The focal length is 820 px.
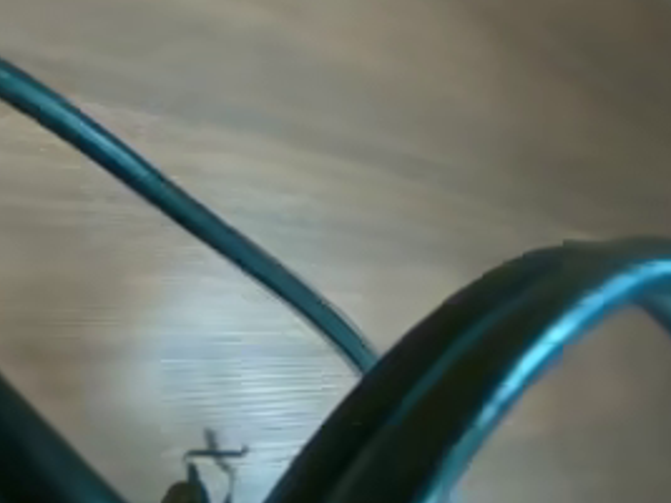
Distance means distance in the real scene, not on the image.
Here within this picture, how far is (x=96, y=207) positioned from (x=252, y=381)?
10.6 cm

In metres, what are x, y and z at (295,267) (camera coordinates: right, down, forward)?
(-0.020, 0.008, 0.385)

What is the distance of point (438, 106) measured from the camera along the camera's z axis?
0.498 meters

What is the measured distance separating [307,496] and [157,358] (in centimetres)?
25.8

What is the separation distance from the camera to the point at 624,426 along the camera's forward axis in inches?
25.41

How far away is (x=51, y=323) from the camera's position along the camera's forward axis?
0.933ft

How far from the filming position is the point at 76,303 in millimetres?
293

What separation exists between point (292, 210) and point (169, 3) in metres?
0.110

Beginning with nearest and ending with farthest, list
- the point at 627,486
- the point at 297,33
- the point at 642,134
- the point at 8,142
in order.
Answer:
the point at 8,142 → the point at 297,33 → the point at 627,486 → the point at 642,134

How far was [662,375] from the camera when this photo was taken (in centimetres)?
71.3

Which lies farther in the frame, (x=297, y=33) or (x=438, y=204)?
(x=438, y=204)

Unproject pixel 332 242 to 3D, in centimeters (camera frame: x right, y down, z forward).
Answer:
(-0.3, -0.4, 40.8)

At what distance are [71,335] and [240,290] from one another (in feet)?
0.285

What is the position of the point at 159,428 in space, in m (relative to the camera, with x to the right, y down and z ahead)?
(-0.070, 0.070, 0.316)

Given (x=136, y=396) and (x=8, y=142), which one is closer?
(x=8, y=142)

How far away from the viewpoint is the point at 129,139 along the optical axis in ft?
1.046

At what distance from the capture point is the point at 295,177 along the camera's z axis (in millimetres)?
392

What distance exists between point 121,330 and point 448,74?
28.8cm

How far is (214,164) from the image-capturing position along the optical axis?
354 millimetres

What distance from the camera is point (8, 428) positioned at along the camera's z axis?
59mm

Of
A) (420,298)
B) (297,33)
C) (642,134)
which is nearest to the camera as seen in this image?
(297,33)

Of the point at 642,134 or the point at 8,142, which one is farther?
the point at 642,134

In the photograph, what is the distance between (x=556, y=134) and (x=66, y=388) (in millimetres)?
436
